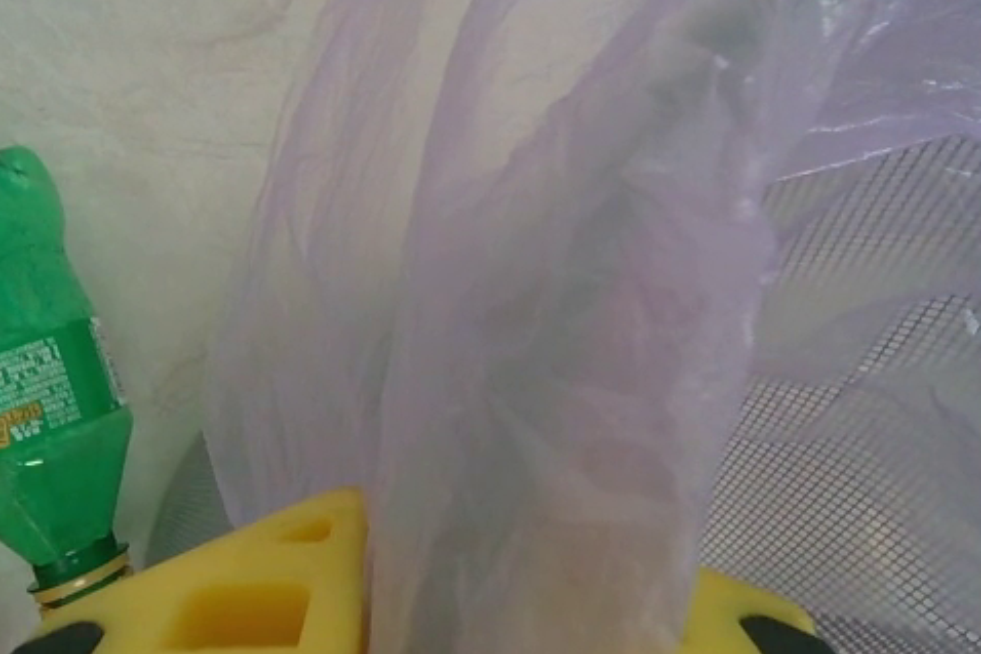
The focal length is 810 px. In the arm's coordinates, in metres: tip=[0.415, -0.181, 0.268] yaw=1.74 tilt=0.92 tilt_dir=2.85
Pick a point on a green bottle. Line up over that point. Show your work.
Green bottle: pixel (17, 406)
Going straight down, the gripper lands at: (90, 520)
Gap right in the image ≈ -0.028 m
Gap up in the image ≈ 0.033 m
Image right, in the arm's axes = (cos(yaw), sin(yaw)) = (cos(1.74), sin(1.74)) = (-0.168, 0.986)
Image up, in the arm's axes = (-sin(yaw), cos(yaw)) = (-0.986, -0.168)
Move = gap right * image right + gap up * image up = -0.028 * (-0.168, 0.986) + 0.033 * (-0.986, -0.168) = (-0.028, -0.033) m
Goal = tip + move = (0.415, -0.181) + (-0.028, -0.033) = (0.387, -0.214) m
Distance to move = sqrt((-0.028)^2 + (-0.033)^2) = 0.043 m
Already lined up (within 0.02 m)? 0.043 >= 0.02, so no
